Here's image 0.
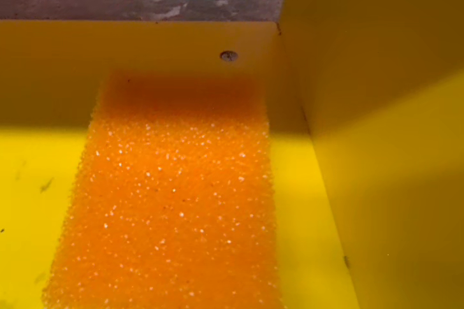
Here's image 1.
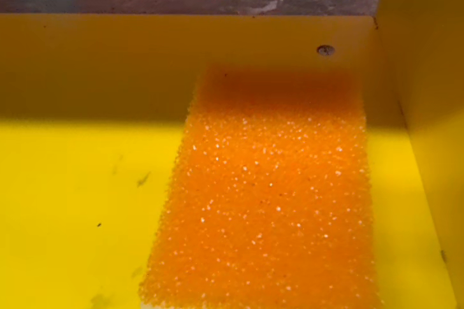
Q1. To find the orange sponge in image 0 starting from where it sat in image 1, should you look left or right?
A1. left

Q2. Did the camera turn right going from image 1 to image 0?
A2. yes

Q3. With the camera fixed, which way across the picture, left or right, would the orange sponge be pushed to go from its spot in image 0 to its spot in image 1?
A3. right

